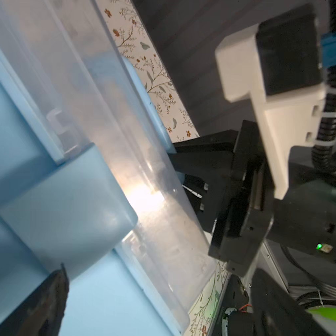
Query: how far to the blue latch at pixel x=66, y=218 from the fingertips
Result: approximately 1.9in
